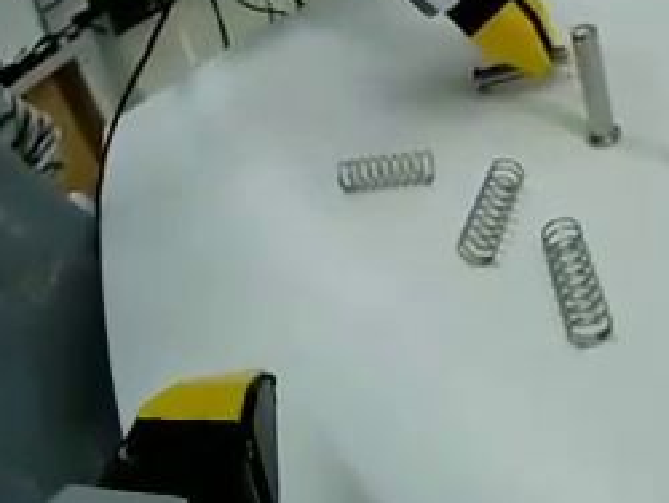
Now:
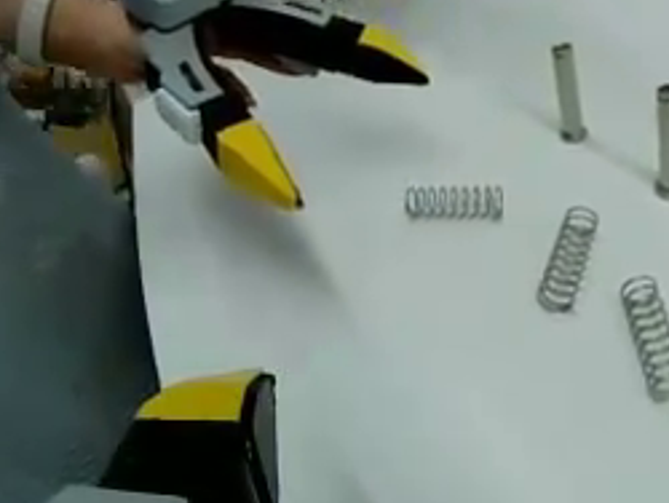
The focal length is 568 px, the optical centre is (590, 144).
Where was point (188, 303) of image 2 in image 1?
[140, 295]
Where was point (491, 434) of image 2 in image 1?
[406, 391]
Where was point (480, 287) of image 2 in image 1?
[406, 248]
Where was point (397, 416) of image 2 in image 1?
[318, 379]
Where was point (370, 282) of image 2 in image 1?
[303, 254]
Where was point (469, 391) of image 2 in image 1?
[388, 350]
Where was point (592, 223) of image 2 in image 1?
[518, 175]
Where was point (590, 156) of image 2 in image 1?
[524, 116]
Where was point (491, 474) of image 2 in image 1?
[404, 432]
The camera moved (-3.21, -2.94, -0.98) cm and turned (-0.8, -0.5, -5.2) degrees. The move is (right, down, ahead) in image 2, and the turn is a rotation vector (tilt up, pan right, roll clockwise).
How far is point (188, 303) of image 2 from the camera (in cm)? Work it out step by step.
In image 1: (140, 295)
Lens distortion: too large to triangulate
Depth by eye ≈ 24.1 cm
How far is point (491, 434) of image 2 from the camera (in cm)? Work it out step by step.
In image 1: (406, 391)
Lens distortion: too large to triangulate
Depth by eye ≈ 18.3 cm
